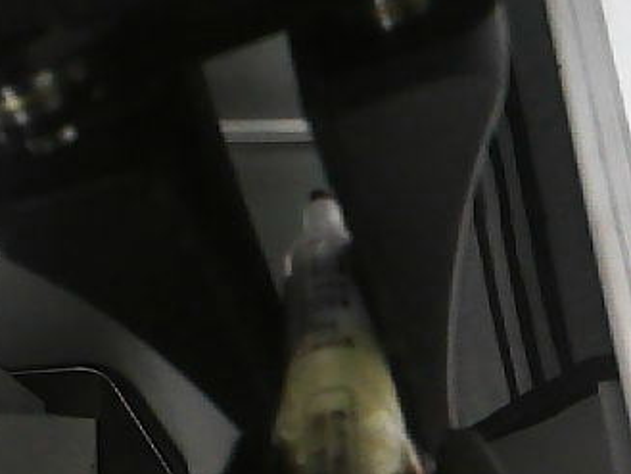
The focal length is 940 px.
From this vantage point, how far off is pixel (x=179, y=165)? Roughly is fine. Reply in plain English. The range from the camera to pixel (x=179, y=165) is 4 inches.
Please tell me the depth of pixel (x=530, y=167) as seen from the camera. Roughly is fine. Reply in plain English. The range from the camera to pixel (x=530, y=167) is 15 inches.
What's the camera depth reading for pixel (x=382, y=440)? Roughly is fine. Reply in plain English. The image puts pixel (x=382, y=440) at a depth of 4 inches.
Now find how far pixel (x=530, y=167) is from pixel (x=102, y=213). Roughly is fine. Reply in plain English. The 3D distance between pixel (x=102, y=213) and pixel (x=530, y=167) comes to 12 inches.
